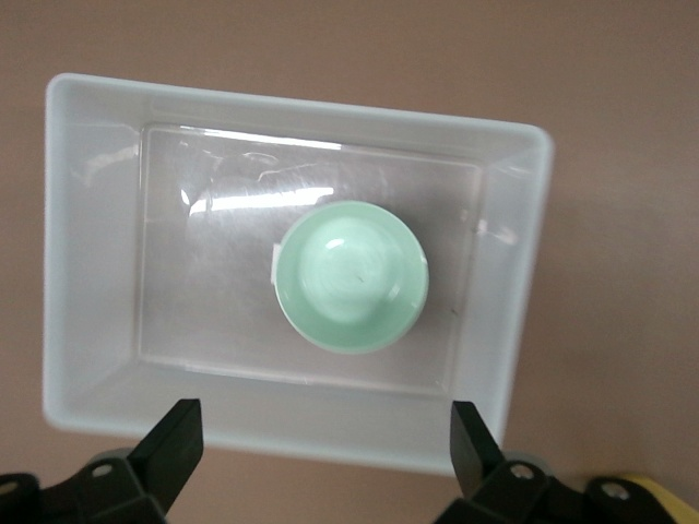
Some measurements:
1. I'd like to know the width of the bowl seen at (351, 275). (Unit: m) No need to be exact.
0.13 meters
2. Checking: how far is the bowl seen at (351, 275) from my camera right now in m? No need to be exact.
Roughly 0.37 meters from the viewpoint.
